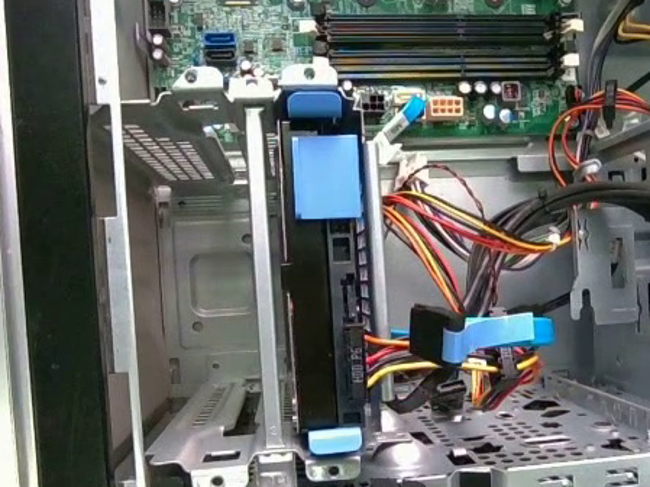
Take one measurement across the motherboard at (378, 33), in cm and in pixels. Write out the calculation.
Real size ≈ 22.7 cm
Opposite edges: (149, 33), (559, 33)
Size in the image = 559 - 149 = 410 px
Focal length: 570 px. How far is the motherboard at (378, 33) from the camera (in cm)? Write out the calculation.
Distance from the camera = focal length · real size / size in the image = 570 · 22.7 / 410 = 31.6 cm
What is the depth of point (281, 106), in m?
0.18
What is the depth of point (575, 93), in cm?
32.6
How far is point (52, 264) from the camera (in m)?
0.15
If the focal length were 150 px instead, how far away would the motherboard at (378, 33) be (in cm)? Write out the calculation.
Distance from the camera = focal length · real size / size in the image = 150 · 22.7 / 410 = 8.3 cm
